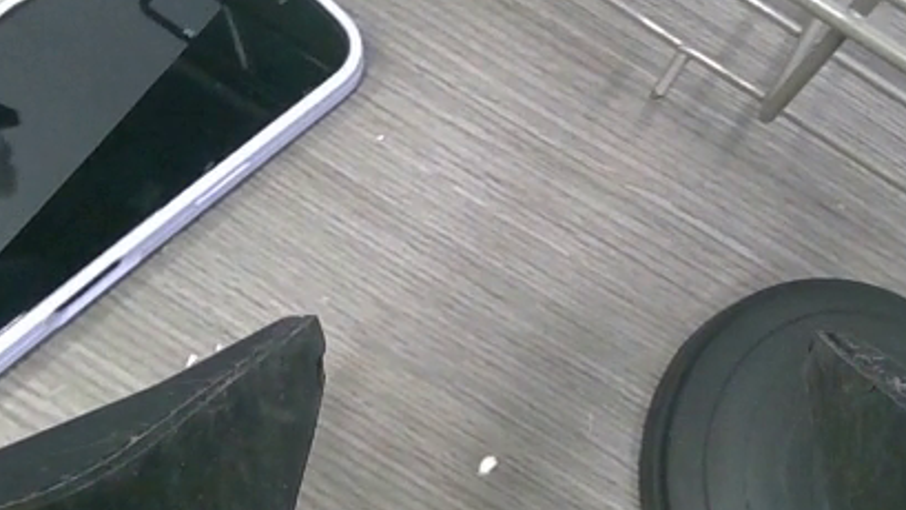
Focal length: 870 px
Which border of the frame, right or left, lies furthest from the phone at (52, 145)? right
Which side of the phone is its far side from the gripper, left or right, as the camera sees it? left
